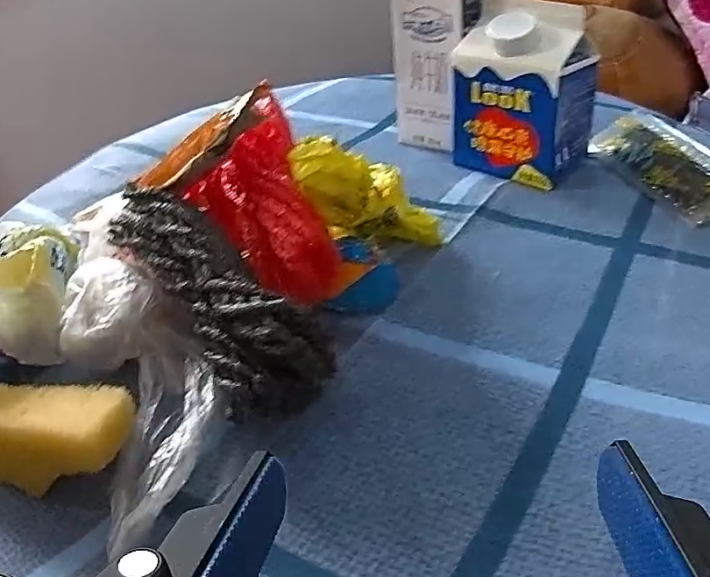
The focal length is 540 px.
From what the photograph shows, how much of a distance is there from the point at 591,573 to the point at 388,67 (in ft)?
8.280

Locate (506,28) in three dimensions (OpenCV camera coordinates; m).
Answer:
(0.082, -0.152, 0.278)

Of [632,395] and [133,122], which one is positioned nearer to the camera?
[632,395]

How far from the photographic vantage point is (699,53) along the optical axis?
1016 mm

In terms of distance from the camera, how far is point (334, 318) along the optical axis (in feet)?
0.748

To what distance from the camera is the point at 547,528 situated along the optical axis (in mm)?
136

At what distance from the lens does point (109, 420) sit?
15.1 centimetres

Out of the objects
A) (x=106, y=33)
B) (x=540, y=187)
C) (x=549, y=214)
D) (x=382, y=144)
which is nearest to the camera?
(x=549, y=214)

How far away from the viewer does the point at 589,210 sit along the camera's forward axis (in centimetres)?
28.3

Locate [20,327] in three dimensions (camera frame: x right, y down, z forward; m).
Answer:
(-0.128, 0.013, 0.177)

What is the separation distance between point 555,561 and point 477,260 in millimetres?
156

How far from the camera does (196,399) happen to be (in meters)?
0.164

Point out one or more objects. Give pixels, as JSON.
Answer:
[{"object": "clear packet", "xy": [671, 162]}]

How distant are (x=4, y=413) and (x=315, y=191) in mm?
145

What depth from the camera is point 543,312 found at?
0.216 meters

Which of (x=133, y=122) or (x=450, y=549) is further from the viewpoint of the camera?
(x=133, y=122)

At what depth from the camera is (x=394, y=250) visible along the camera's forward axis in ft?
0.874

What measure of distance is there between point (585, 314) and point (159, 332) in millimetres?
168
